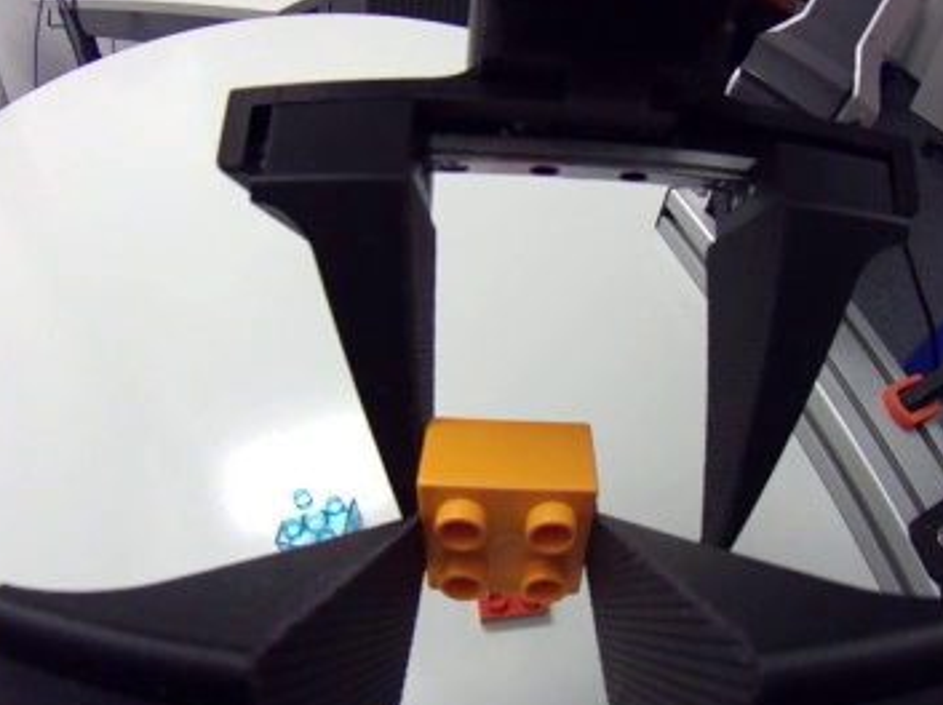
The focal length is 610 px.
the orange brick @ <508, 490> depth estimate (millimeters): 106
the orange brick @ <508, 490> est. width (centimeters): 3
